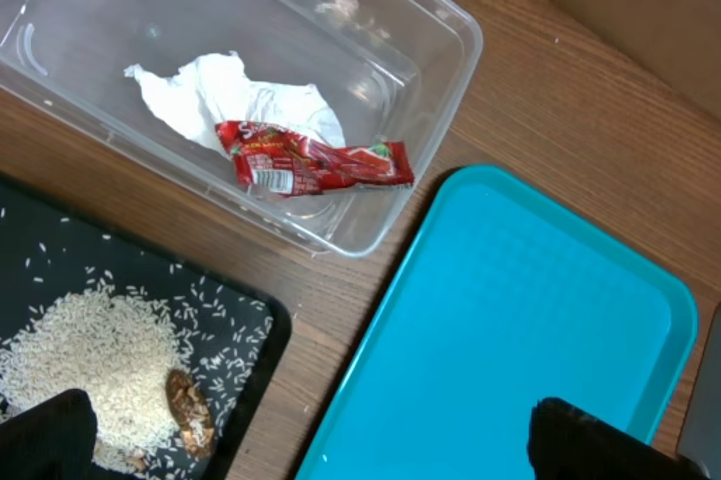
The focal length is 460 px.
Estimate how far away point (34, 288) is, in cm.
34.1
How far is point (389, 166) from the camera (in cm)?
28.5
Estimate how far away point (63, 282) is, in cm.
34.5
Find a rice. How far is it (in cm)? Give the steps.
Pixel: (98, 348)
Opposite edges: (11, 345), (164, 395)
Apparent size = sqrt((164 - 11)^2 + (395 - 345)^2) = 161 px
Physical size: about 11.9 cm
Depth = focal length * physical size / apparent size = 460 * 11.9 / 161 = 34.0 cm
